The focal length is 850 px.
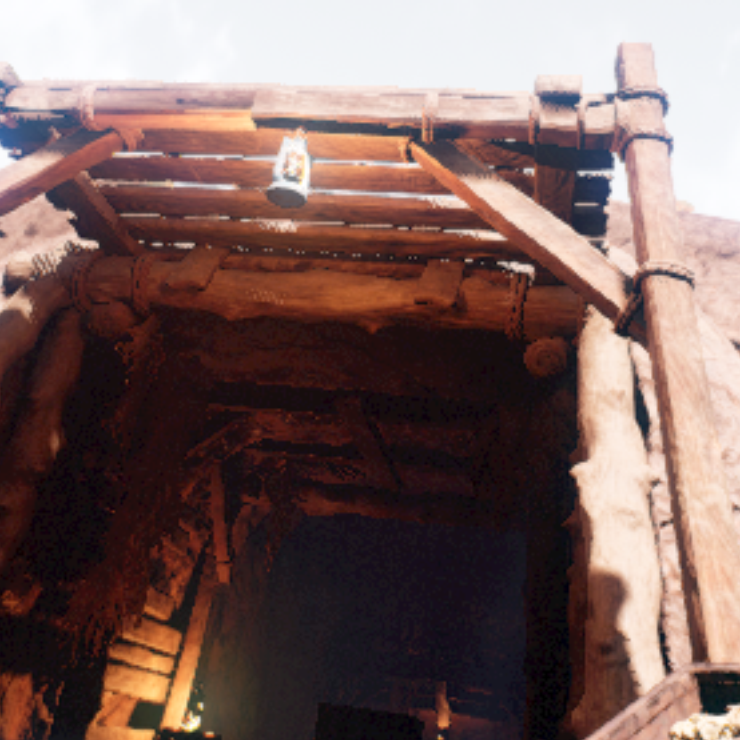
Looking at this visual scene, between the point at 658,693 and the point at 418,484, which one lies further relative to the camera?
the point at 418,484

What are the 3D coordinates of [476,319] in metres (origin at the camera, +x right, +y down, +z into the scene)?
(0.88, -0.44, 6.98)

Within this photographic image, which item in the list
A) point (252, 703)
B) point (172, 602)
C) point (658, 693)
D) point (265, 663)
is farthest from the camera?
point (265, 663)

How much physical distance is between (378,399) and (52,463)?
11.2 feet

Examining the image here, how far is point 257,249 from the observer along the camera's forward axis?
25.5 ft

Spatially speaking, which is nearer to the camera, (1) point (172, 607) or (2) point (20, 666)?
(2) point (20, 666)

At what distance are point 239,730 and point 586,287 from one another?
1184cm

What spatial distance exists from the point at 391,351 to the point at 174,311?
210cm

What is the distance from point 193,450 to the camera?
10310 millimetres

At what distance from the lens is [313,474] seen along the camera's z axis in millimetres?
12829

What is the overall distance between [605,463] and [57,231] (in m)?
6.98

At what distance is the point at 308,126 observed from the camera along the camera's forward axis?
5169mm

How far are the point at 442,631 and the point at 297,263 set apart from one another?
1397cm

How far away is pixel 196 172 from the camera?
6478mm

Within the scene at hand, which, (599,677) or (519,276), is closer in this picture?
(599,677)

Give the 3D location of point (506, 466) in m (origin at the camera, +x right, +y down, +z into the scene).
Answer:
(1.27, 0.82, 8.16)

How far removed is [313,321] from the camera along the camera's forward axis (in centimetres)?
731

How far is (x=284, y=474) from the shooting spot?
11.8 metres

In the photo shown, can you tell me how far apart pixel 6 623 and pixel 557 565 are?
16.3 feet

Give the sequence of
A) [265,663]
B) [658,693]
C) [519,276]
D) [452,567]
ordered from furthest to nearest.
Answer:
[452,567]
[265,663]
[519,276]
[658,693]

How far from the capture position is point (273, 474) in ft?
39.9

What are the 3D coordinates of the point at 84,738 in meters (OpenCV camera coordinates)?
(-2.49, 3.12, 8.65)

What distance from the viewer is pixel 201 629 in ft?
37.6
